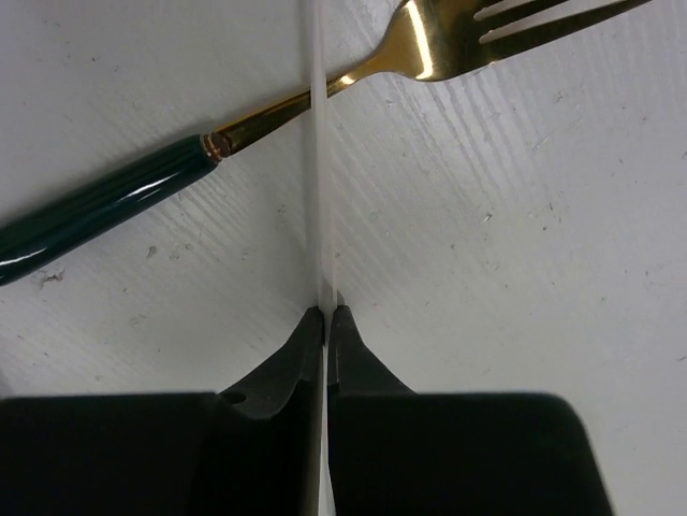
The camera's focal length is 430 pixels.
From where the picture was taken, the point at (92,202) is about twelve centimetres away.
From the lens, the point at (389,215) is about thirteen centimetres away.
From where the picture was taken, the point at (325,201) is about thirteen centimetres away.
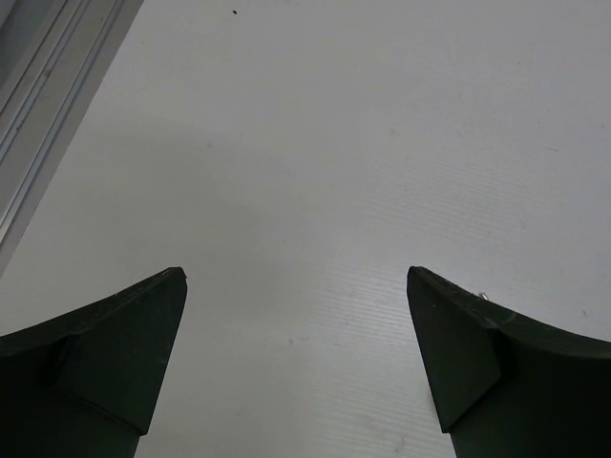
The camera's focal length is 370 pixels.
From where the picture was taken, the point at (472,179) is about thirty-two centimetres away.
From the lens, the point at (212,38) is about thirty-four centimetres away.
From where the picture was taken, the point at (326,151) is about thirty-one centimetres away.
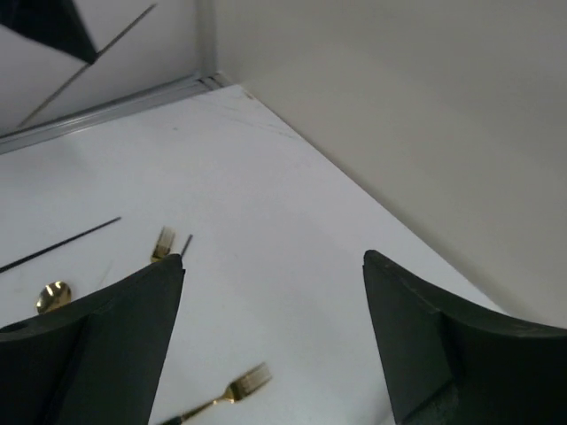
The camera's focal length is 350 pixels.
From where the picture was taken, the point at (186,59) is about eighty-seven centimetres away.
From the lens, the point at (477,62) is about forty-one centimetres away.
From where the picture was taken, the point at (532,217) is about forty-four centimetres away.
